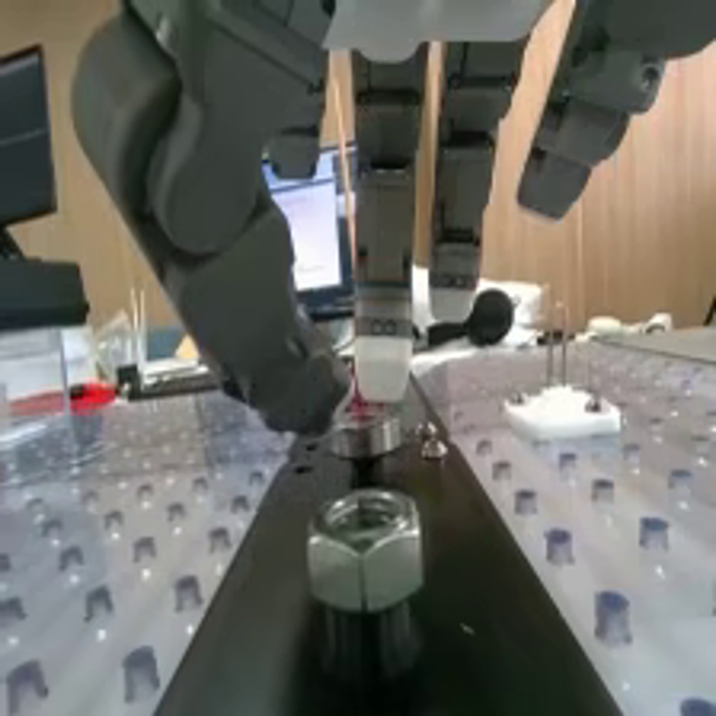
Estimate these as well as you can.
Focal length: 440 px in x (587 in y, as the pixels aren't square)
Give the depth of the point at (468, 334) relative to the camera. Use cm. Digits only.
100.7
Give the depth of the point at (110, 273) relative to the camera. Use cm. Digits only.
279.4
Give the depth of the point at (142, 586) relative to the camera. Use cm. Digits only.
12.0
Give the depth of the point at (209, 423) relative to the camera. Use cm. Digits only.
29.7
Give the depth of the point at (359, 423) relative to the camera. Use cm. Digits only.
14.0
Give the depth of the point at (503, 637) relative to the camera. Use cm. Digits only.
7.6
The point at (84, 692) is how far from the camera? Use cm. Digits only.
8.7
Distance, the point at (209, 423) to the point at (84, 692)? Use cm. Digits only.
21.6
